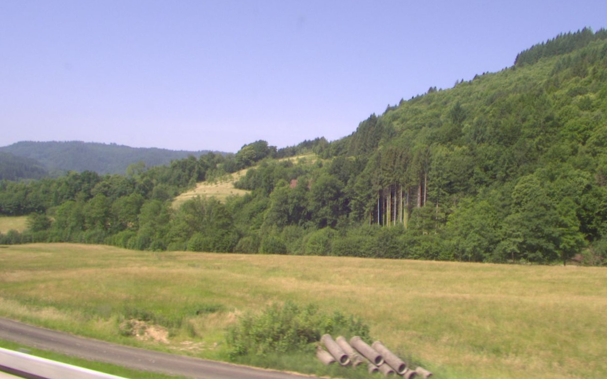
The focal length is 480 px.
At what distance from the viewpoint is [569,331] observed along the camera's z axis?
39.1 m

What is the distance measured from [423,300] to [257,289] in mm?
21591

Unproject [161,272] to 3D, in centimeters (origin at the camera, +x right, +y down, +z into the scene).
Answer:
(-2294, 1303, 7927)

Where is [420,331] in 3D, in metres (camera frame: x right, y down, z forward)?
(10.51, 12.25, 41.30)

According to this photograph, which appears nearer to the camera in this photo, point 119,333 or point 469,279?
point 119,333

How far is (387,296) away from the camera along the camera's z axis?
185 ft

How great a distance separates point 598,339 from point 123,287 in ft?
186

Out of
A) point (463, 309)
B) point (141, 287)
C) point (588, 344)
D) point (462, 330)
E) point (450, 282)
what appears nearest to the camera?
point (588, 344)

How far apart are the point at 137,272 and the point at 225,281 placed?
17.8 meters

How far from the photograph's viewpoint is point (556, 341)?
37.6 meters

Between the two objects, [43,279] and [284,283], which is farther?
[43,279]

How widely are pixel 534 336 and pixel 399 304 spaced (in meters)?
15.3

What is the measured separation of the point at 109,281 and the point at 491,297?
52255 mm

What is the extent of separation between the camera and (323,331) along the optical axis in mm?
29237

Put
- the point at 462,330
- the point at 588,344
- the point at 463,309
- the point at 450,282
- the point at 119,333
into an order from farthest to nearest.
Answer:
the point at 450,282 > the point at 463,309 > the point at 462,330 > the point at 588,344 > the point at 119,333

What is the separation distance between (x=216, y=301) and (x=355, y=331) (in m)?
29.2

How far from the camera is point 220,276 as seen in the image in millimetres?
74222

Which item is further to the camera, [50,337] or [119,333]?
[119,333]

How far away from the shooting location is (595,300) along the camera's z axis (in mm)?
51086

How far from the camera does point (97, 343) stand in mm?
27894

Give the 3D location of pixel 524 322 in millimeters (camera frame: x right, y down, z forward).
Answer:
(20571, 11880, 42086)

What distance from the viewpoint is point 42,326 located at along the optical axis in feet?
99.2

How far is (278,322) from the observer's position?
27485mm
